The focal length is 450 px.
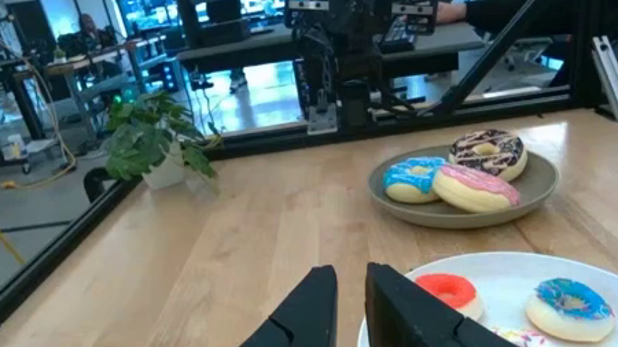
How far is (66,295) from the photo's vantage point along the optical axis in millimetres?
468

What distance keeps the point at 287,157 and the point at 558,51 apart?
1.656 feet

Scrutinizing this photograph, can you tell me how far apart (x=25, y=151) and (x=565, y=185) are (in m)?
4.43

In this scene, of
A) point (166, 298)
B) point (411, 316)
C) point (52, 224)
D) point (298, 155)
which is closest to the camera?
point (411, 316)

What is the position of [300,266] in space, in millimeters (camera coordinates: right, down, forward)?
(-9, 94, 442)

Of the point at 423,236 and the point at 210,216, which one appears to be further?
the point at 210,216

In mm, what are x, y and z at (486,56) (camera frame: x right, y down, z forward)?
(294, -192, 747)

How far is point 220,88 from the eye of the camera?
141.5cm

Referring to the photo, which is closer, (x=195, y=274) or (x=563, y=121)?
(x=195, y=274)

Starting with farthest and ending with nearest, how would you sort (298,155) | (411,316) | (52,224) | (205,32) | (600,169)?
1. (52,224)
2. (205,32)
3. (298,155)
4. (600,169)
5. (411,316)

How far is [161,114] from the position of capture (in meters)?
0.71

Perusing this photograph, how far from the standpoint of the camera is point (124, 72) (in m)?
4.12

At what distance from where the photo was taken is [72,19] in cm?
404.4

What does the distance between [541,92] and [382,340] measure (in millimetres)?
815

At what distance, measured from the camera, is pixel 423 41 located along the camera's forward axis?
4.138ft

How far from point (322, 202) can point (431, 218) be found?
0.17 metres

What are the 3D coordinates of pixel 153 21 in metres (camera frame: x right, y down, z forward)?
(-1.448, -1.410, 4.178)

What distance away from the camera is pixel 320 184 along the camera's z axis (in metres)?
0.62

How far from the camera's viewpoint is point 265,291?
1.354 ft

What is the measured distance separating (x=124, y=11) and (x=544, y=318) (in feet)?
14.77

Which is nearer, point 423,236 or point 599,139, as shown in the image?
point 423,236

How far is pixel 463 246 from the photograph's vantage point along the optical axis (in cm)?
42.6

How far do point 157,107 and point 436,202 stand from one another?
0.46m
